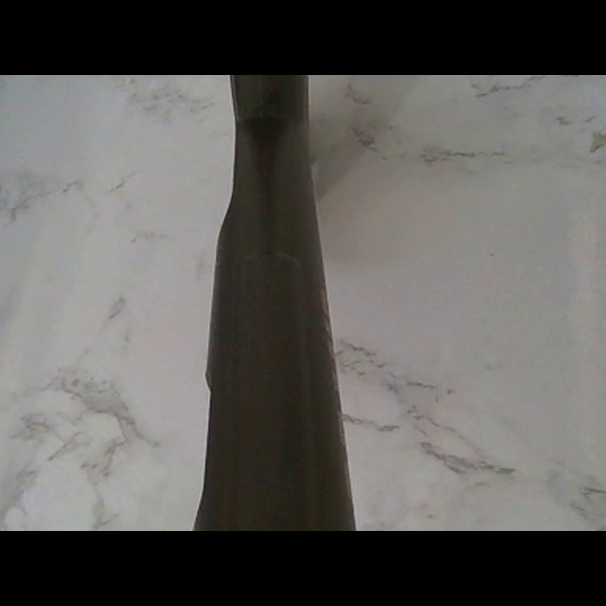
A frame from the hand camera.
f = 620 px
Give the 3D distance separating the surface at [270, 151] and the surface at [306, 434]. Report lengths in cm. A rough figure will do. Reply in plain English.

Around 7 cm.

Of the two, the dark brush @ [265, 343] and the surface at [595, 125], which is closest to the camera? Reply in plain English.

It's the dark brush @ [265, 343].

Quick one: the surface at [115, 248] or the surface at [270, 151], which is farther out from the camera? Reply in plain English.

The surface at [115, 248] sits farther back.

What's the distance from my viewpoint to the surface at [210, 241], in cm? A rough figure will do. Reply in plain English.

The depth is 28 cm.

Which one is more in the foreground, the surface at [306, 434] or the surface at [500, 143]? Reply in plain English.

It looks like the surface at [306, 434] is nearer.

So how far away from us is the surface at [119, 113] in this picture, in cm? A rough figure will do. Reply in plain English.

The camera is 35 cm from the surface at [119, 113].

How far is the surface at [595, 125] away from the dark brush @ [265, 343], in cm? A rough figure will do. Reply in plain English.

Roughly 15 cm in a straight line.

